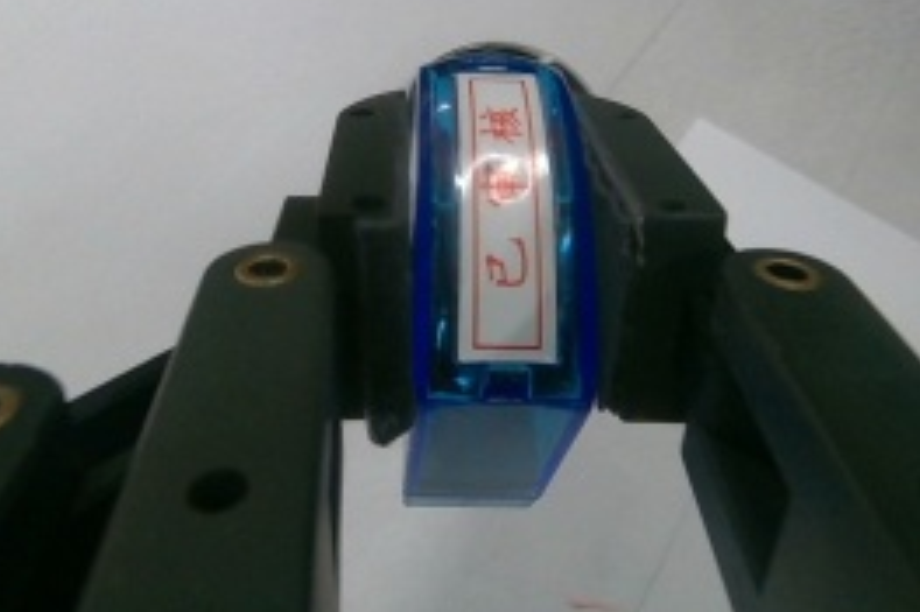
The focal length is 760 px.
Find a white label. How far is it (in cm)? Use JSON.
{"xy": [508, 246], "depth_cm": 9.8}
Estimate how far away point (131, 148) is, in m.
0.264
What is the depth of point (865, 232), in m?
0.268
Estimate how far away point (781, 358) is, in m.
0.067
